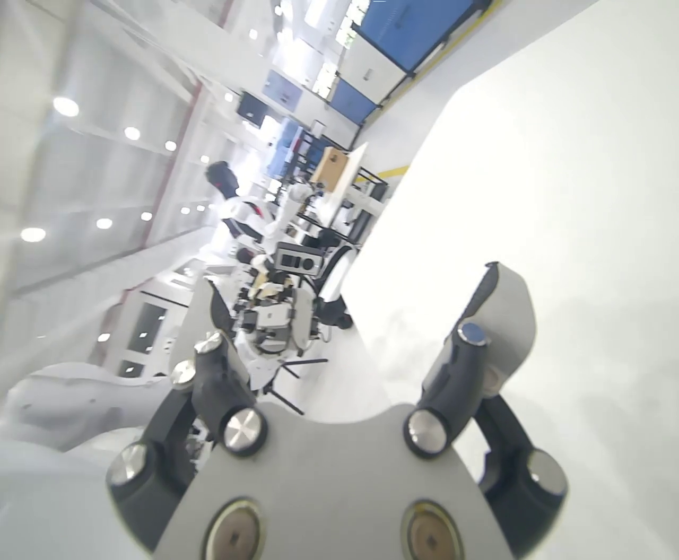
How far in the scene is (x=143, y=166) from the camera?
402.5cm

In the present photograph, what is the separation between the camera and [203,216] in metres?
5.219

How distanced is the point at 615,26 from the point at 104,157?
17.057 feet

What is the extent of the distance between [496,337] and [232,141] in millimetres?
6064

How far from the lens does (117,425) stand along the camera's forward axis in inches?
16.47

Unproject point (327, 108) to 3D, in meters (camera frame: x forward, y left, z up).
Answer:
(4.745, 0.583, 3.092)

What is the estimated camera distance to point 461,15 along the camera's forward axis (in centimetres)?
236.7

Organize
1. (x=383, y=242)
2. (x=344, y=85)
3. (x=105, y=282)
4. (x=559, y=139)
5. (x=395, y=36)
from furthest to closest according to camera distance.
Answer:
(x=344, y=85) > (x=105, y=282) > (x=395, y=36) > (x=383, y=242) > (x=559, y=139)

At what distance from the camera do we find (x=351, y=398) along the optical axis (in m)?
1.782

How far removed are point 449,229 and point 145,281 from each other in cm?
547.2

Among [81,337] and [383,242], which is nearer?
[383,242]

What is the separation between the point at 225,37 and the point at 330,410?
203.57 inches

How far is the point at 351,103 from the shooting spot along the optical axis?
178.63 inches

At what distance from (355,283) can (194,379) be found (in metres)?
0.594

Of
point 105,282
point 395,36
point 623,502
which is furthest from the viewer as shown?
point 105,282

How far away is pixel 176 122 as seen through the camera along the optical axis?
14.160ft

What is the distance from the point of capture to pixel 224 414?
63 mm

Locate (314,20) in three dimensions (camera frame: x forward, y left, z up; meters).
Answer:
(4.331, 0.751, 4.437)

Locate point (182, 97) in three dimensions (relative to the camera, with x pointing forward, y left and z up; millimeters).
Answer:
(4171, 3065, 2906)

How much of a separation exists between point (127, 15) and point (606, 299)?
499.8cm

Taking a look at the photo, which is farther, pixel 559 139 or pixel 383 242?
pixel 383 242

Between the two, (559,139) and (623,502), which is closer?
(623,502)

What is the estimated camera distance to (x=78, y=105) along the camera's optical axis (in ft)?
9.474
